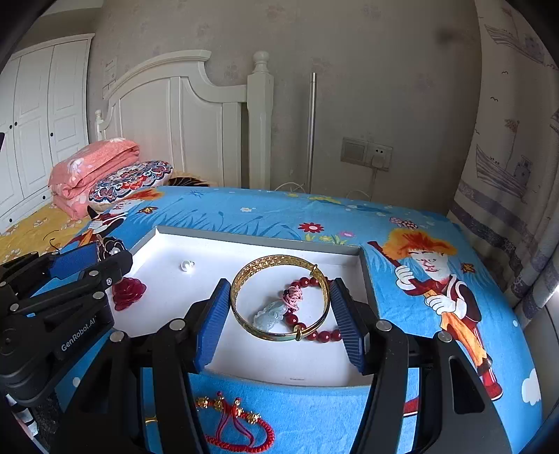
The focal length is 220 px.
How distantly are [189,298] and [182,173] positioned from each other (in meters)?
0.870

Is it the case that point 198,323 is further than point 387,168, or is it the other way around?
point 387,168

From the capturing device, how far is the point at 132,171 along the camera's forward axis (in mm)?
699

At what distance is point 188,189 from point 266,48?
62.3cm

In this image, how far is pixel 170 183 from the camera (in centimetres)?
80.3

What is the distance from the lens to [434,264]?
27.5cm

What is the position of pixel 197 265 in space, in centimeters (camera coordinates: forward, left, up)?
(25.6, 10.6, -4.4)

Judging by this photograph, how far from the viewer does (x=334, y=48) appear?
52.2 cm

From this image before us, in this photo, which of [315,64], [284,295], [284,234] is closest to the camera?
[284,295]

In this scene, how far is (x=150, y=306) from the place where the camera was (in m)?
0.198

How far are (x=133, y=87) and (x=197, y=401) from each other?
1.416m

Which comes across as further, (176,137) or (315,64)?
(176,137)

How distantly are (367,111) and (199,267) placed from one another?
68.6 cm

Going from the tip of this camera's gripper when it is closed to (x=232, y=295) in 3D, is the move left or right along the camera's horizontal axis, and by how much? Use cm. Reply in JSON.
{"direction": "left", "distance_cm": 2.9}

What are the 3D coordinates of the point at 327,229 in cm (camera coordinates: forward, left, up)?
(35.5, -7.8, 0.3)

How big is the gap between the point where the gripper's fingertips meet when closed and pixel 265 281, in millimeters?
117

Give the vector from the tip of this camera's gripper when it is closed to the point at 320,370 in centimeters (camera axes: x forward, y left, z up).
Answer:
(2.5, -3.3, -8.2)

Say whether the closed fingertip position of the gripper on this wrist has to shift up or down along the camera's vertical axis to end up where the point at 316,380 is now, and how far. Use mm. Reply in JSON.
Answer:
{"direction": "down", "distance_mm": 87}

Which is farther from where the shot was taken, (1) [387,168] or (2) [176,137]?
(2) [176,137]

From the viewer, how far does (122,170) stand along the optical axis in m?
0.716

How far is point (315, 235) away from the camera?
0.335 meters

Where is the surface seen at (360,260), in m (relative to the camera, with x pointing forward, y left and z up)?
(0.249, -0.096, -0.035)

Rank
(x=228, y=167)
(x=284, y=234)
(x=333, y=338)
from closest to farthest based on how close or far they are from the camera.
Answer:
(x=333, y=338) → (x=284, y=234) → (x=228, y=167)

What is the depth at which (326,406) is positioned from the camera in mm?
127

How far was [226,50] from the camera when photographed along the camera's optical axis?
2.087 ft

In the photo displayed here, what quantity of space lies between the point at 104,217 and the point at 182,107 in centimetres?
68.2

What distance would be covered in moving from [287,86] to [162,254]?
27.46 inches
